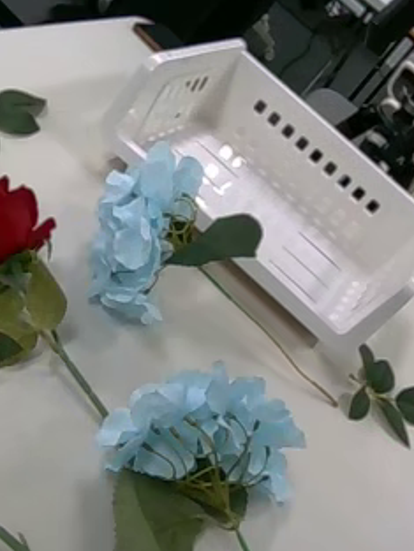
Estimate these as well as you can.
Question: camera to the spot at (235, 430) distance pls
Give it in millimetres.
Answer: around 481 mm

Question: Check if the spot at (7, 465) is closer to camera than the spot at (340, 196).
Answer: yes

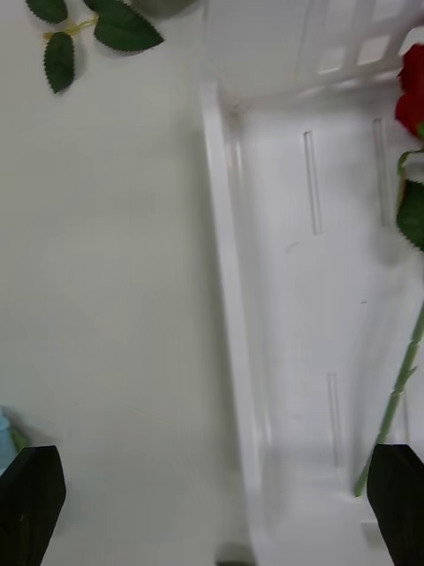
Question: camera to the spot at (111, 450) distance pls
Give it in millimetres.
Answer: around 312 mm

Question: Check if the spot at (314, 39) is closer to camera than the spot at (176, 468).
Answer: yes

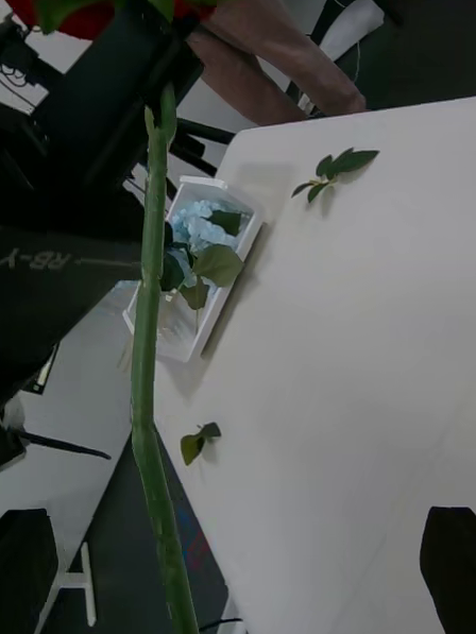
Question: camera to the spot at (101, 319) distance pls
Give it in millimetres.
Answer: around 2573 mm

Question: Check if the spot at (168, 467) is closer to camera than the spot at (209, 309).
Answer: no

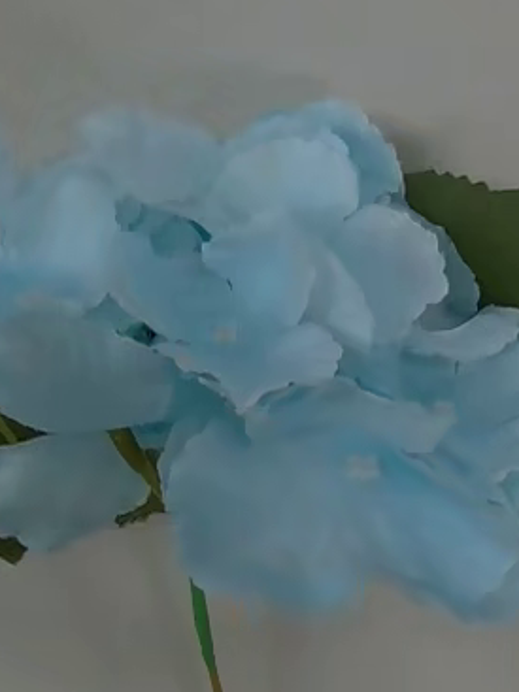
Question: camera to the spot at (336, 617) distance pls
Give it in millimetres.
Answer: around 235 mm

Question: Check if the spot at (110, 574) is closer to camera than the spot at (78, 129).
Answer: no

